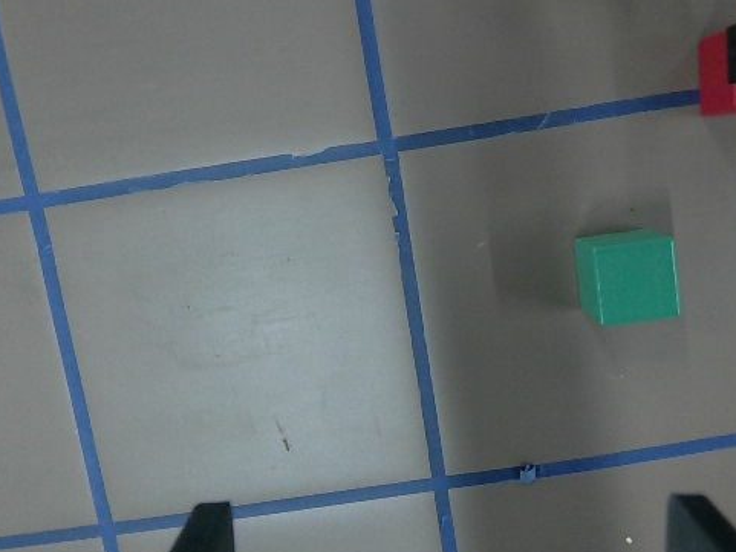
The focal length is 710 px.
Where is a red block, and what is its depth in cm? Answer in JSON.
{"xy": [719, 97], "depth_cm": 42.8}
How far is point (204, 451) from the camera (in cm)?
49.7
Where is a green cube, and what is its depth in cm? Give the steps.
Position in the image: (625, 271)
Endpoints: (578, 283), (675, 271)
Size in the image = sqrt((675 - 578)**2 + (283 - 271)**2) = 98 px
Physical size ~ 6.0 cm
Distance = focal length * physical size / size in the image = 710 * 6.0 / 98 = 43.5 cm
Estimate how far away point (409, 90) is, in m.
0.459
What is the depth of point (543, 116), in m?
0.461
